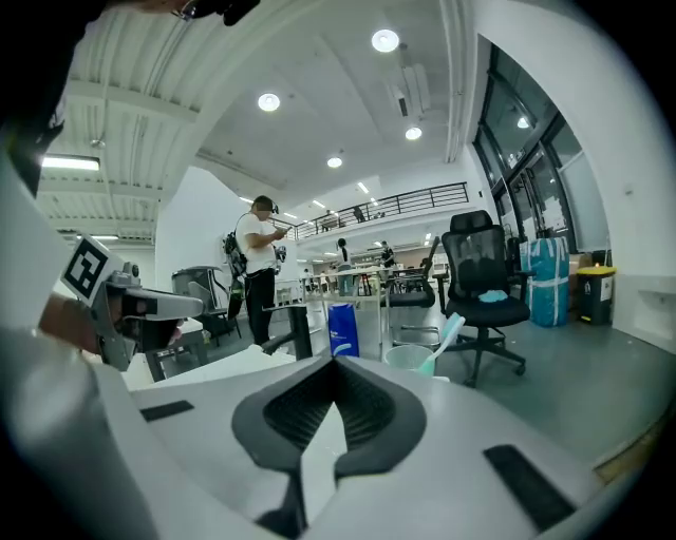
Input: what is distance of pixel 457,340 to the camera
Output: about 3.8 feet
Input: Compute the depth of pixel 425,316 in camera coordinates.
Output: about 6.8 feet
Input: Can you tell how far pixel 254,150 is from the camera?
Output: about 14.0 feet
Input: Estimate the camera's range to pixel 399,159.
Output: about 16.0 feet
